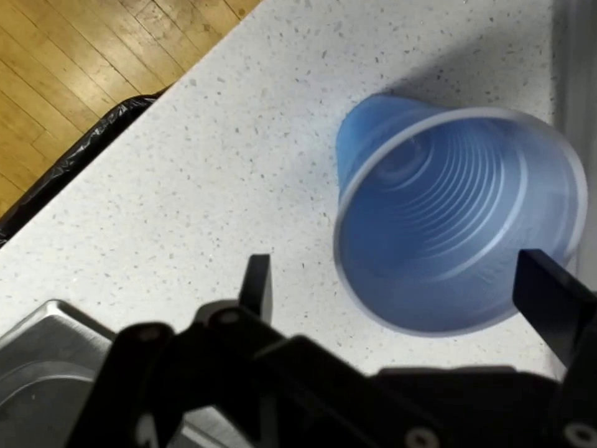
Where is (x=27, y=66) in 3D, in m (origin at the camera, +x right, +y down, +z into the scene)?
(-0.624, -0.362, 1.057)

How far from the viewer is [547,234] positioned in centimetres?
17.4

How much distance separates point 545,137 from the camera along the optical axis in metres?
0.151

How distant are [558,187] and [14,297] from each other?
0.321 metres

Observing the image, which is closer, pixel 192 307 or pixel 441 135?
pixel 441 135

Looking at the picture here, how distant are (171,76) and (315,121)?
938mm

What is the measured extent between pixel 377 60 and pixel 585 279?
0.720ft

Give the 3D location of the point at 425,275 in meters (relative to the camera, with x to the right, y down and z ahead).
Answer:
(0.058, 0.024, 0.208)

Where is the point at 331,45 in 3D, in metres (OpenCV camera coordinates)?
(0.018, -0.095, 0.241)

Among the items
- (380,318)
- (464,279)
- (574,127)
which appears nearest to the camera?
(380,318)

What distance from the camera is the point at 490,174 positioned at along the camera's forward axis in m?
0.210

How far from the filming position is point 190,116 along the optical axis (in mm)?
254

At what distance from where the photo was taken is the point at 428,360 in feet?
1.155

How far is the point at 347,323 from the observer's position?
0.330 m

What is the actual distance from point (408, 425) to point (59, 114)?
4.051 ft

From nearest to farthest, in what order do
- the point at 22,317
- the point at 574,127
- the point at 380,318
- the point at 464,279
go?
the point at 380,318 < the point at 464,279 < the point at 574,127 < the point at 22,317

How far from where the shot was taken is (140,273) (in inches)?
11.84

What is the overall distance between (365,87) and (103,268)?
200 mm

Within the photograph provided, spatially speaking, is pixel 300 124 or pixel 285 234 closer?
pixel 300 124

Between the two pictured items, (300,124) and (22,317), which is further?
(22,317)

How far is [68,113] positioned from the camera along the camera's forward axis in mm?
1111

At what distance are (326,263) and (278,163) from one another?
0.078m

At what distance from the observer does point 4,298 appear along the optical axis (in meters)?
0.304
